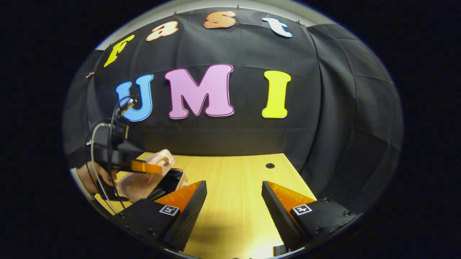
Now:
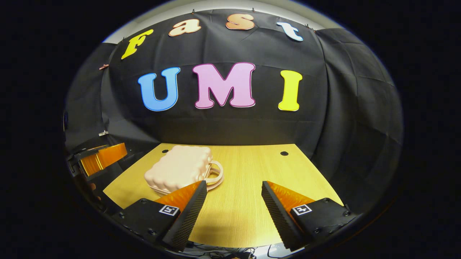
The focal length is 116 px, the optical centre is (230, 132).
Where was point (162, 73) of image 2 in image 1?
[137, 81]
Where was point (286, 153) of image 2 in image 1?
[272, 165]
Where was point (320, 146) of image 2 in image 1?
[312, 155]
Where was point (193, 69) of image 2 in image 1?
[166, 76]
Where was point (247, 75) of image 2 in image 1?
[223, 79]
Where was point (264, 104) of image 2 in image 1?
[245, 111]
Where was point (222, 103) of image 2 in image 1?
[196, 113]
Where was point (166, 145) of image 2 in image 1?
[148, 154]
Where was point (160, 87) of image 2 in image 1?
[135, 96]
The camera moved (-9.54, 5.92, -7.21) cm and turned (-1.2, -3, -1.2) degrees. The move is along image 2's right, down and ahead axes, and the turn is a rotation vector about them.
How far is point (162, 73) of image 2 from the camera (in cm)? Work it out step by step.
Same point in image 1: (137, 81)
Lens distortion: too large to triangulate
Estimated depth ≈ 54.3 cm
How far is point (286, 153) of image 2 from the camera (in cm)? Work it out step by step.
Same point in image 1: (272, 165)
Lens distortion: too large to triangulate
Estimated depth ≈ 71.3 cm
